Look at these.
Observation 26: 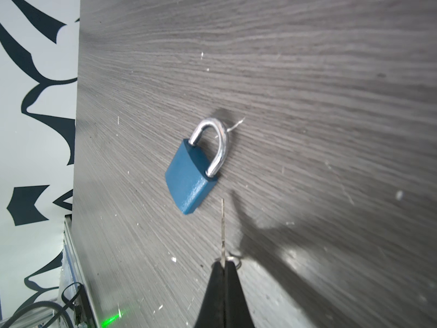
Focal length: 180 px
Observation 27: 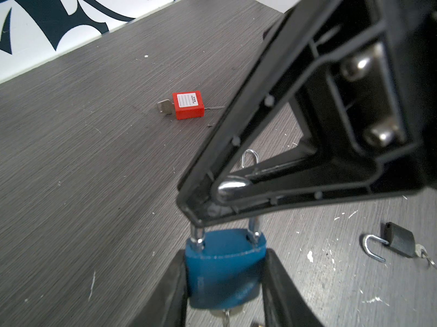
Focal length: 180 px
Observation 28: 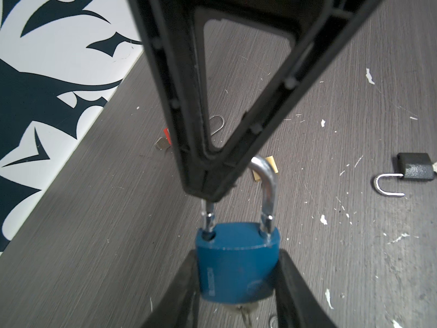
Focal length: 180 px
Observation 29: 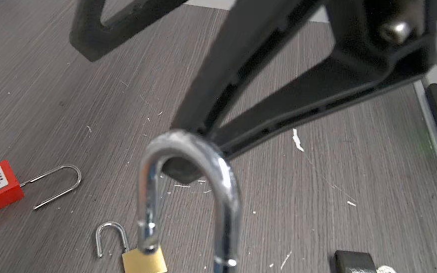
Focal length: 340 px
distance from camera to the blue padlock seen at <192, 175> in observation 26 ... 12.0 cm
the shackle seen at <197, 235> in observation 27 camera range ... 8.0 cm
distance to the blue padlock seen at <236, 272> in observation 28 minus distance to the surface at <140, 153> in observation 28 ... -29.5 cm
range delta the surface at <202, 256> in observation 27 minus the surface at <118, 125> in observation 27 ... -20.7 cm
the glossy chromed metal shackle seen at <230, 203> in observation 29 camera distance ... 7.7 cm
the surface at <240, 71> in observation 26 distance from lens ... 10.9 cm
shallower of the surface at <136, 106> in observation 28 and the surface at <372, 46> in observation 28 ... the surface at <372, 46> in observation 28
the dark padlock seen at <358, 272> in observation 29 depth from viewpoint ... 29.7 cm
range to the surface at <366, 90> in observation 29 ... 10.6 cm
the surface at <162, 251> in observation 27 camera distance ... 21.5 cm
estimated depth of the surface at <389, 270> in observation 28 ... 18.1 cm
